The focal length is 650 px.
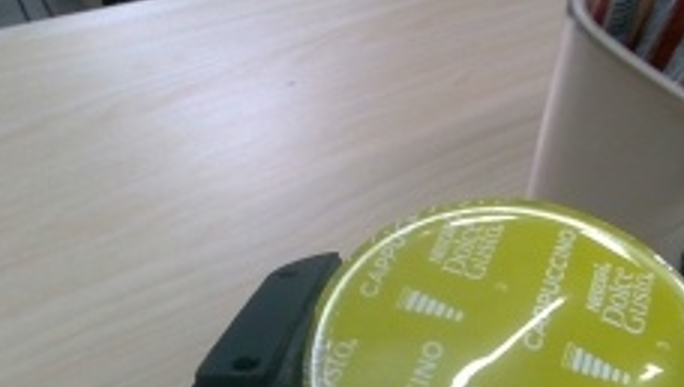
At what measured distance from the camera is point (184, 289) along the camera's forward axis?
285 millimetres

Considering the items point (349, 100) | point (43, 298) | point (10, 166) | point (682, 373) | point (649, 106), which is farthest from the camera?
point (349, 100)

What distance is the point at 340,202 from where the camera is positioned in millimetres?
324

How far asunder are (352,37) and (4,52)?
0.202m

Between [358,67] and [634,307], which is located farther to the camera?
[358,67]

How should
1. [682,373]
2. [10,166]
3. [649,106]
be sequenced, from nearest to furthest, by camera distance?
[682,373] → [649,106] → [10,166]

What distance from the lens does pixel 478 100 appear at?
0.391 meters

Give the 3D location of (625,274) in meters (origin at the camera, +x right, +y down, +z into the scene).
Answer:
(0.035, 0.010, 0.077)

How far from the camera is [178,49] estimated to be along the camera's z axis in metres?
0.425

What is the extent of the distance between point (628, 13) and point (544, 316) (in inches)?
5.19

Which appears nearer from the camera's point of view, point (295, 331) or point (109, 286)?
point (295, 331)

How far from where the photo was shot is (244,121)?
1.220 ft

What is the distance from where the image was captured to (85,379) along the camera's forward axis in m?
0.255

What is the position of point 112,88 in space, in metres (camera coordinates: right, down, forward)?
(-0.124, -0.057, 0.393)

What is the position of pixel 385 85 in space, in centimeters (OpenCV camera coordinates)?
(2.8, -6.4, 40.1)

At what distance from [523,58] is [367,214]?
18.6 centimetres

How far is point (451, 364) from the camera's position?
7.0 cm

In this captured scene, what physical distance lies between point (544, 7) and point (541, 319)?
0.459 metres

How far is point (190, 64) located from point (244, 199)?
124mm

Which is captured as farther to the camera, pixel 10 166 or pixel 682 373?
pixel 10 166

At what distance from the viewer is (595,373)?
0.067 m

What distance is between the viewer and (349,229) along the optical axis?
0.311 m
